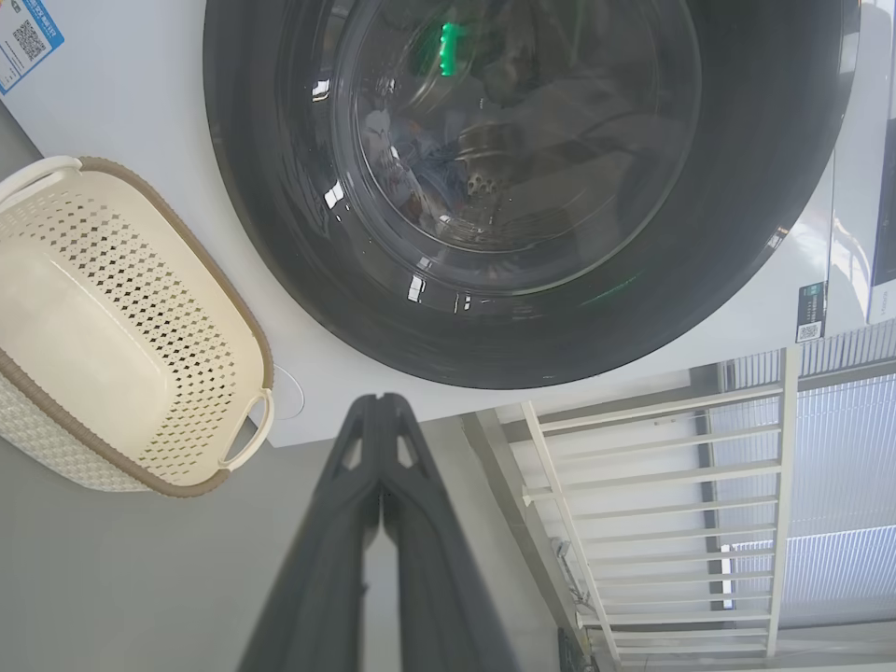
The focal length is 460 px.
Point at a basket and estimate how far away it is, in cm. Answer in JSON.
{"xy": [83, 332], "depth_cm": 48.5}
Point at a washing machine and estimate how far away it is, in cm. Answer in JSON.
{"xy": [524, 244], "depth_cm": 45.5}
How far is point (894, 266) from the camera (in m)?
0.369
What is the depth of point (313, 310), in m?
0.462
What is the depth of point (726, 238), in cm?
35.7
